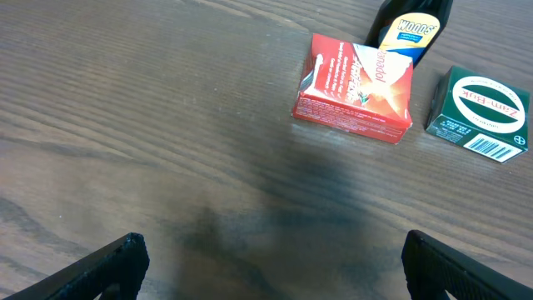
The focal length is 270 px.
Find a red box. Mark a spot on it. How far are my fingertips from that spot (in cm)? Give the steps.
Where the fingertips would meet: pixel (265, 246), depth: about 9.5 cm
Red box: pixel (354, 91), depth: about 20.0 cm
Forward = object depth - fingertip depth = 20.0 - 9.5 = 10.5 cm
Right of the fingertips: about 6.4 cm
Down from the fingertips: about -7.8 cm
Total distance = sqrt(forward^2 + right^2 + down^2) = sqrt(10.5^2 + 6.4^2 + (-7.8)^2) = 14.6 cm
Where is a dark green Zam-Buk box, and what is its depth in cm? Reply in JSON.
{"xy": [478, 117], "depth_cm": 20.5}
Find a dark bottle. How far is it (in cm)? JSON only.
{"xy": [411, 20], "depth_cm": 20.1}
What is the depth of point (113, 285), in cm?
8.2
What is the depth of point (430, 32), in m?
0.207
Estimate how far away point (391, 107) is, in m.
0.198
